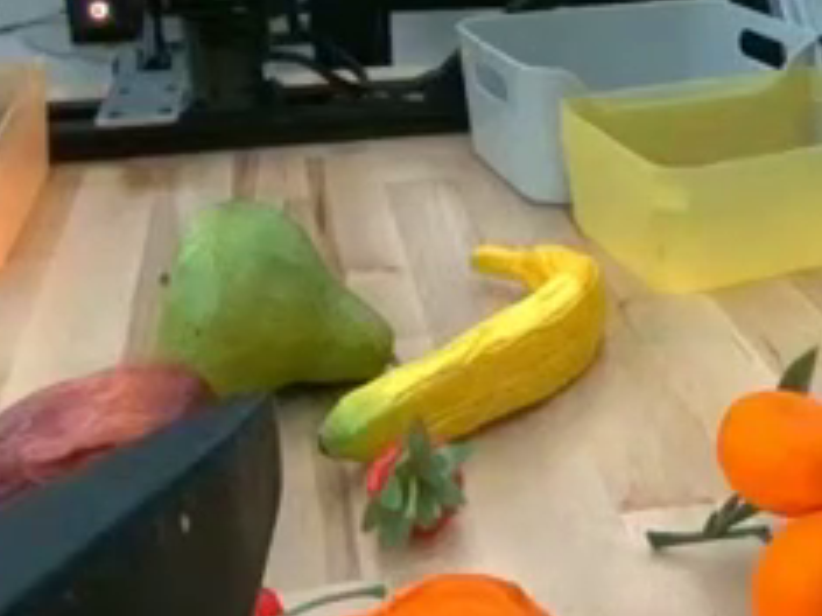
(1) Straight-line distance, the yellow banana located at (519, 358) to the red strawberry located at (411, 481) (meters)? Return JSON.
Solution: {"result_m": 0.089}
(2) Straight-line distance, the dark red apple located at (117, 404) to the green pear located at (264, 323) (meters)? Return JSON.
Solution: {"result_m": 0.089}
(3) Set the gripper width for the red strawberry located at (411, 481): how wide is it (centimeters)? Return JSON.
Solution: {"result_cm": 3.0}
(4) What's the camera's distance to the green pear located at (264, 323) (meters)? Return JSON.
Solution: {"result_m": 0.425}
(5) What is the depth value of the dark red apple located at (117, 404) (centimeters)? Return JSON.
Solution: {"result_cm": 34.1}
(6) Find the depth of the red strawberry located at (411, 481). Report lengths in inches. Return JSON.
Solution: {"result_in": 14.1}
